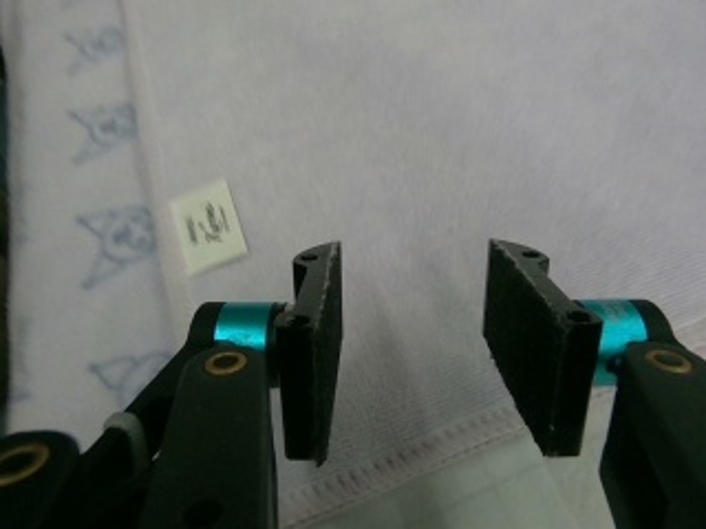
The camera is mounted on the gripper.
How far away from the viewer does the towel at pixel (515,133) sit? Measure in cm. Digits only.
15.6
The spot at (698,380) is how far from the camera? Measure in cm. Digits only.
6.3
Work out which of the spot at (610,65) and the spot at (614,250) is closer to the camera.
spot at (614,250)
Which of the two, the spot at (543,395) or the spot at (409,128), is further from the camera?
spot at (409,128)
